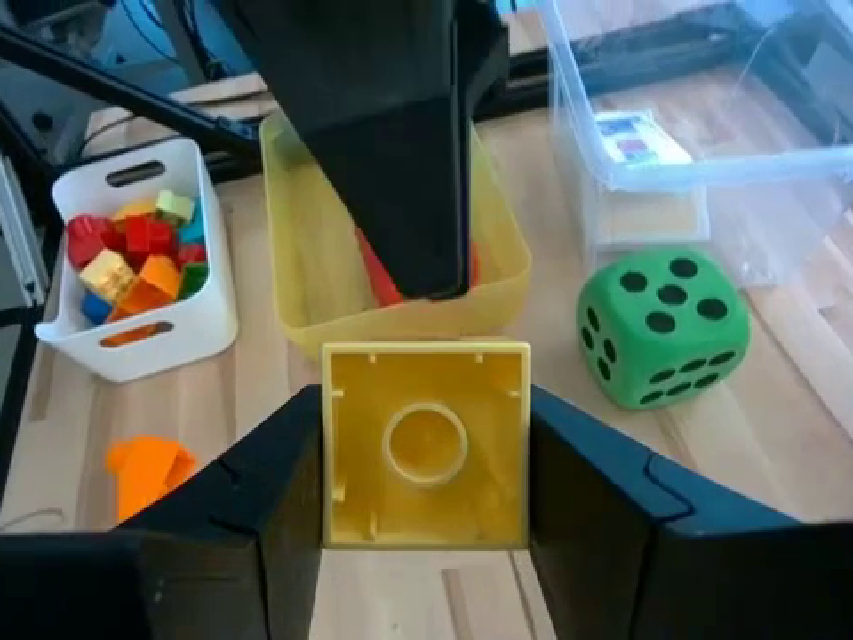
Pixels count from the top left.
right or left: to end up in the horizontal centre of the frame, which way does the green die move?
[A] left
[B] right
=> A
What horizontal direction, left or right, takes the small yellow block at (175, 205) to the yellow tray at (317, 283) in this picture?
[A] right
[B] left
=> A
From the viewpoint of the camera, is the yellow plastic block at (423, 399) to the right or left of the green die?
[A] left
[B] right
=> A
